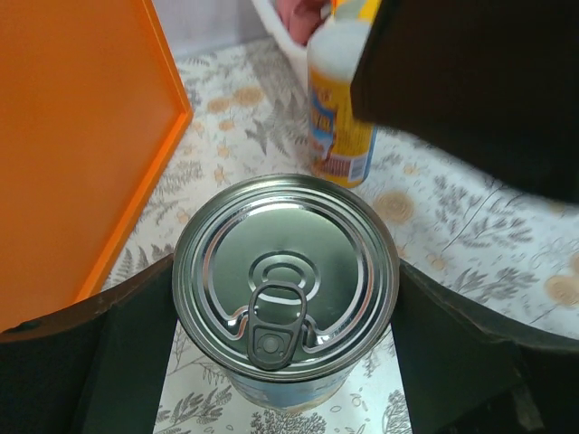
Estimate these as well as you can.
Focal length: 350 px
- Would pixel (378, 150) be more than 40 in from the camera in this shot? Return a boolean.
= false
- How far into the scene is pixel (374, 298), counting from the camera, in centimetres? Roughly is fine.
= 12
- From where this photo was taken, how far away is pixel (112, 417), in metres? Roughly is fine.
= 0.09
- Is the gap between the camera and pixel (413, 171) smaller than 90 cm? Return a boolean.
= true
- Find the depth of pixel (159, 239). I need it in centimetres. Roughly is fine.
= 35
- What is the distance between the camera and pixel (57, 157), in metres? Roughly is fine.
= 0.26
